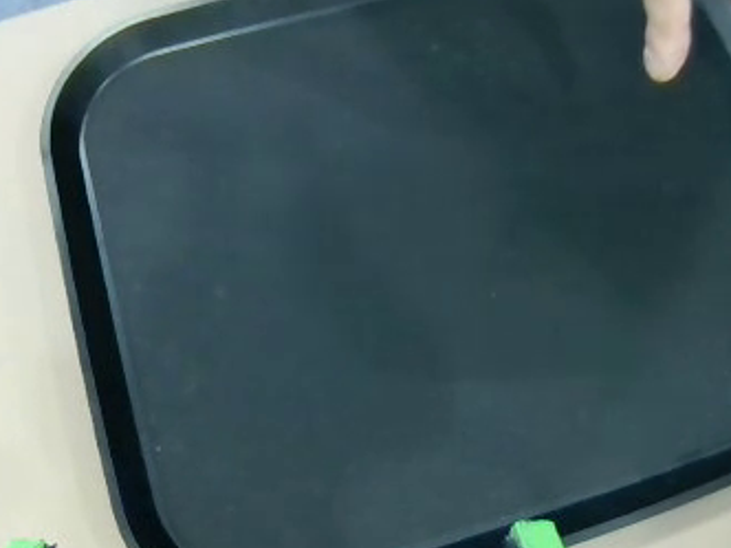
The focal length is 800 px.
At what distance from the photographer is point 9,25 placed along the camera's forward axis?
0.353 meters

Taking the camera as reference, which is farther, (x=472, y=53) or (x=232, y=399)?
(x=472, y=53)

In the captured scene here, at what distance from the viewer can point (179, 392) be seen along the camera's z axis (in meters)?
0.299

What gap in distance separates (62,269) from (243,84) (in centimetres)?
11.3

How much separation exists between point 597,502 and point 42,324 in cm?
23.5

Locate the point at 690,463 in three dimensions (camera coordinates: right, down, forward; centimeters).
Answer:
(13.5, 7.5, 30.4)

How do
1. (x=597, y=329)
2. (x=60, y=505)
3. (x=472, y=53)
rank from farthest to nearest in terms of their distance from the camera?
(x=472, y=53)
(x=597, y=329)
(x=60, y=505)

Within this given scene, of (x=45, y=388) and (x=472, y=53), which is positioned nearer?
(x=45, y=388)

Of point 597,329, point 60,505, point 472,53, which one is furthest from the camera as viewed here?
point 472,53

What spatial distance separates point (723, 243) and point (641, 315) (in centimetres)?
5.7

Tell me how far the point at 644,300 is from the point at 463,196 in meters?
0.088

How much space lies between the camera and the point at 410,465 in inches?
11.70

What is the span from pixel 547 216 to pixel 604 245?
0.090ft

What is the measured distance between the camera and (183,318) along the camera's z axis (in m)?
0.308

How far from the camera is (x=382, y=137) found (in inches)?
13.32

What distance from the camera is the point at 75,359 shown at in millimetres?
306

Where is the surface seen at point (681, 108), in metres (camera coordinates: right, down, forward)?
(0.151, -0.079, 0.356)

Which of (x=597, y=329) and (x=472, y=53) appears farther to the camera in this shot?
(x=472, y=53)

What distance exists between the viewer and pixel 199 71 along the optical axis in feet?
1.126

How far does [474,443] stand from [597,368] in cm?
6.0

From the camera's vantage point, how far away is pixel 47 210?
324 millimetres

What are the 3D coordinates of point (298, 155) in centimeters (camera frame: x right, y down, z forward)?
(-2.8, -5.0, 33.3)

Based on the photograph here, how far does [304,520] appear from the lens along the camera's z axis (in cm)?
28.8
